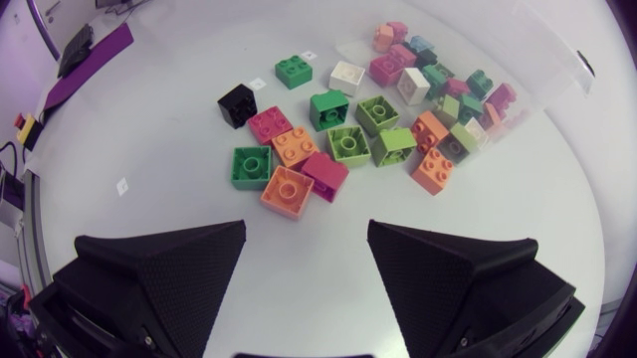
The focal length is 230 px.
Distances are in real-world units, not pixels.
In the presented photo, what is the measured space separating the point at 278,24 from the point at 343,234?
0.335 meters

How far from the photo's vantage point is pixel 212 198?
0.188 metres

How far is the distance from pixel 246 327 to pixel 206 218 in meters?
0.099

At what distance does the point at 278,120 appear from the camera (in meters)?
0.199

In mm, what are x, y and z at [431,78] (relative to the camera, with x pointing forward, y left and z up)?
(176, -113, 83)

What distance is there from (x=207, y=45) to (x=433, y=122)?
1.099 feet

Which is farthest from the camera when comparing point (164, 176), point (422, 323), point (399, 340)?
point (164, 176)

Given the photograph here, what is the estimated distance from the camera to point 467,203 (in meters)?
0.191

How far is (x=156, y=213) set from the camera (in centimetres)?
17.8

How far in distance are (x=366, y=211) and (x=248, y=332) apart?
0.468 feet

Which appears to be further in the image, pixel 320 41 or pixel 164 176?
pixel 320 41

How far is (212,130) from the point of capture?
0.220m

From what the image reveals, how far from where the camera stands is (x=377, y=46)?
21.3 centimetres

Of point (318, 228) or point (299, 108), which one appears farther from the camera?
point (299, 108)

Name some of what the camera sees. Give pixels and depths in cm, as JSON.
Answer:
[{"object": "black brick", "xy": [237, 104], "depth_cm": 19.8}, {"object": "orange brick", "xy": [287, 191], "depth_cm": 17.6}, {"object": "green brick", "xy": [294, 69], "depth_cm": 23.4}]

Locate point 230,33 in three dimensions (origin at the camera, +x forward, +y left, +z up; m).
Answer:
(0.309, 0.130, 0.221)

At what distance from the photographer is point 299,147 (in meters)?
0.191

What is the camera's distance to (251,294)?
0.154m
